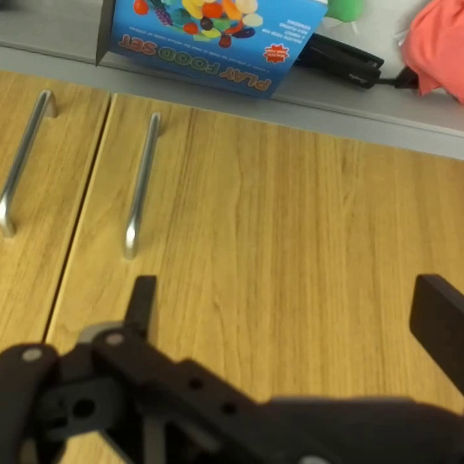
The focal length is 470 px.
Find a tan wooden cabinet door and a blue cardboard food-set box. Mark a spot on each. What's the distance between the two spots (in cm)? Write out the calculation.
Tan wooden cabinet door: pixel (304, 212), depth ≈ 33.9 cm
Blue cardboard food-set box: pixel (214, 45), depth ≈ 70.9 cm
Difference across the image ≈ 27.1 cm
Depth difference = 70.9 − 33.9 = 37.0 cm
Distance = √(difference across the image² + depth difference²) = √(27.1² + 37.0²) = 45.9 cm
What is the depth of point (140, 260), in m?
0.305
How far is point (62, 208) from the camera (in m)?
0.314
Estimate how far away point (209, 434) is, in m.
0.080
